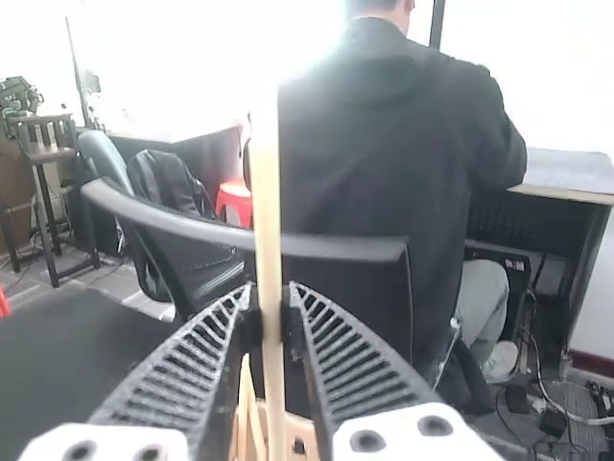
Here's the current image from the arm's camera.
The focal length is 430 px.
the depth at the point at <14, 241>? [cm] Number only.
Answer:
187.6
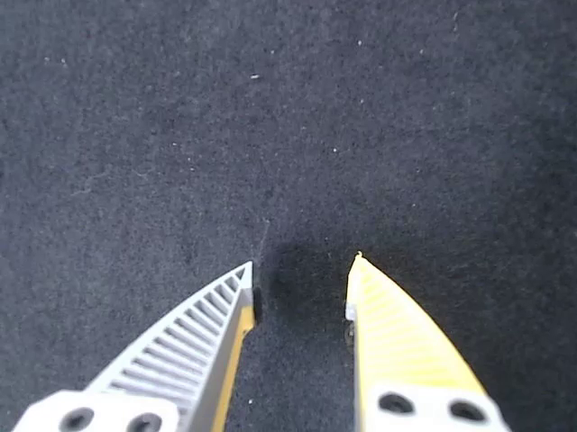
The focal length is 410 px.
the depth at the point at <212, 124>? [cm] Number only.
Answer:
12.6
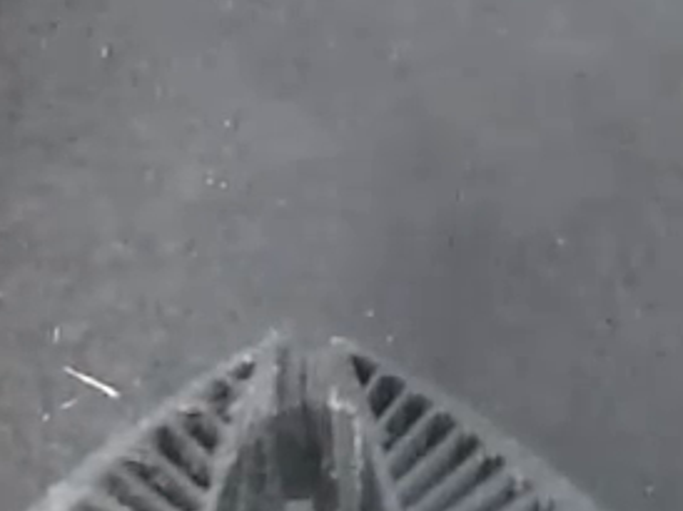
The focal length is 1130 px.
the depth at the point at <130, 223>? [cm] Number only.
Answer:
16.9
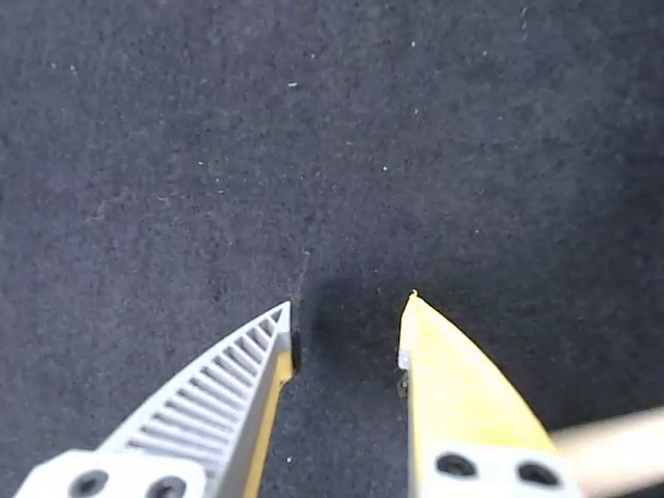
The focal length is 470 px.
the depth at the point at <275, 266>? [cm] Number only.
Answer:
12.8
